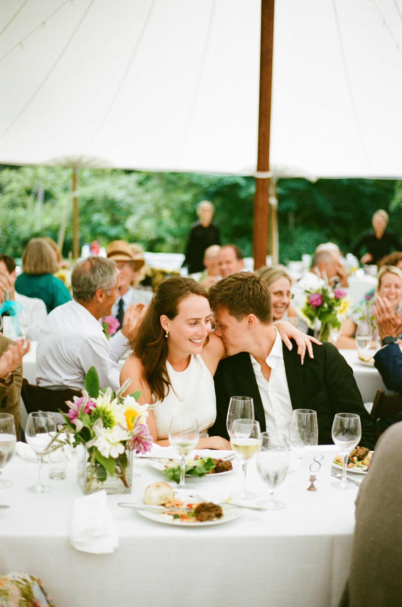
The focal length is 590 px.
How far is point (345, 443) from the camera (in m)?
1.761
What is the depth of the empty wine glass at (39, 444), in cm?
166.2
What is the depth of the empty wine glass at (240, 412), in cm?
189.4
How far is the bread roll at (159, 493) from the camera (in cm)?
157.7
